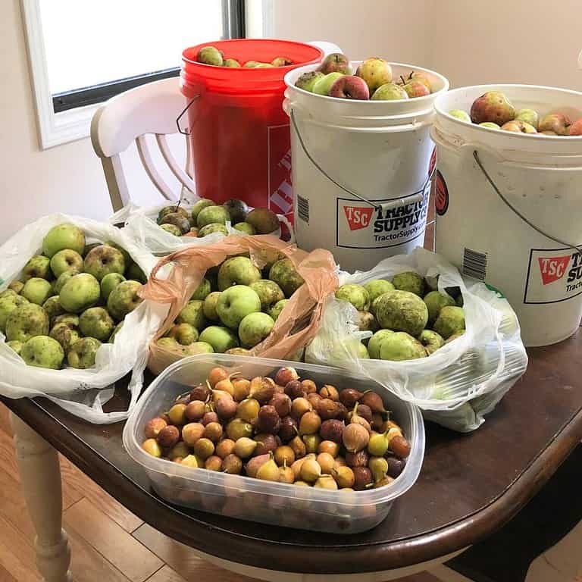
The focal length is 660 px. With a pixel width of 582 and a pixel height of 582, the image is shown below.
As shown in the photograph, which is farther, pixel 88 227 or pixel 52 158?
pixel 52 158

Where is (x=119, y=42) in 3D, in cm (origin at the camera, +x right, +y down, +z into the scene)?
(-60, -87, 232)

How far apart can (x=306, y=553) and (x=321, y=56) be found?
1032 millimetres

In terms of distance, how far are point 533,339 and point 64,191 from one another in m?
1.60

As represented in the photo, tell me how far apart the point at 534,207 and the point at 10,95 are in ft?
5.10

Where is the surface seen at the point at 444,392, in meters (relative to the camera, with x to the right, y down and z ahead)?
(0.19, 0.12, 0.81)

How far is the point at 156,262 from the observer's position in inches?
40.6

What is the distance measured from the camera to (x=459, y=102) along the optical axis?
1.06 meters

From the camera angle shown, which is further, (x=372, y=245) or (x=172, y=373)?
(x=372, y=245)

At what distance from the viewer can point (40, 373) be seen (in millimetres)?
875

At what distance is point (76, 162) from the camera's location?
6.93 ft

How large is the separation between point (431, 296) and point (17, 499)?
1233 mm

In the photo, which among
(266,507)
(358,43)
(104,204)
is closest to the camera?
(266,507)

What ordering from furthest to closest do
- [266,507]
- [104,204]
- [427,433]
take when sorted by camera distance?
[104,204] > [427,433] > [266,507]

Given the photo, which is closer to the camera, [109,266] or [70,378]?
[70,378]

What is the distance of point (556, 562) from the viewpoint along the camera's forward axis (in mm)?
1093

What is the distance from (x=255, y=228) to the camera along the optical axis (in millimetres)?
1203

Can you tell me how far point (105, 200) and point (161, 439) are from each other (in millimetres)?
1663

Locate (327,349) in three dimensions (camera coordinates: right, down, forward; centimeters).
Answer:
(5, 7, 85)

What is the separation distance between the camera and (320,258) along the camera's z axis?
1.00 m

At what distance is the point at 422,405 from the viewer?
0.78 metres

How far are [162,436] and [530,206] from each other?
0.56 m

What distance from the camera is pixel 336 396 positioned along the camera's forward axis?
31.1 inches
